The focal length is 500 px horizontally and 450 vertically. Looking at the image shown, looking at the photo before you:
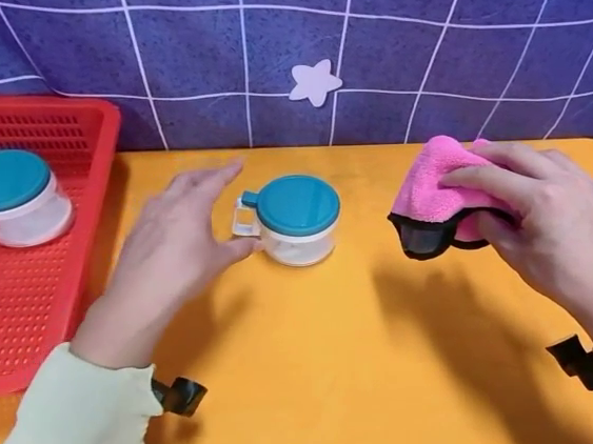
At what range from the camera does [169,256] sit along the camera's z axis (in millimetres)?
368

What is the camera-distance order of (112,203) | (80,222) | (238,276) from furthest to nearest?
1. (112,203)
2. (238,276)
3. (80,222)

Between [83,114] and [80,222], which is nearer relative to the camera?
[80,222]

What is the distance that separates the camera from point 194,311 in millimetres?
522

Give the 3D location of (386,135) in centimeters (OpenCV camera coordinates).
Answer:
(12.0, -12.8, 66.6)

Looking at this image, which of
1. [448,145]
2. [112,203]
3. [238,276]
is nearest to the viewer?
[448,145]

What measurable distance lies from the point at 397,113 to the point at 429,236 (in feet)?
1.015

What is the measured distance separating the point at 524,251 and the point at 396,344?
0.730ft

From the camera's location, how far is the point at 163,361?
0.489m

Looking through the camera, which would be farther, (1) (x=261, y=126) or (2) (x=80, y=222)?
(1) (x=261, y=126)

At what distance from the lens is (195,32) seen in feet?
1.722

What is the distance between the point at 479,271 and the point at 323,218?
19.9 centimetres

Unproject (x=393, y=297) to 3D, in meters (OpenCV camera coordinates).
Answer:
(0.104, 0.090, 0.527)

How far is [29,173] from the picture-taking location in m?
0.526

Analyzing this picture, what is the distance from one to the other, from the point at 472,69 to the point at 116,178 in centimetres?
44.6

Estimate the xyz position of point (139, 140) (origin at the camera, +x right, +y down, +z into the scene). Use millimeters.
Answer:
(-189, -110, 654)

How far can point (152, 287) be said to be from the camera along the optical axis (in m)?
0.350

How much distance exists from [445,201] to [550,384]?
10.36 inches

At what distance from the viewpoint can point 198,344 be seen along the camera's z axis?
0.498 metres

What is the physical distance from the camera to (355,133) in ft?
2.181

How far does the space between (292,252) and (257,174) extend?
13.4 centimetres

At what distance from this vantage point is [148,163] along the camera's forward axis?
2.152 feet

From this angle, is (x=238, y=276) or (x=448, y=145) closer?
(x=448, y=145)
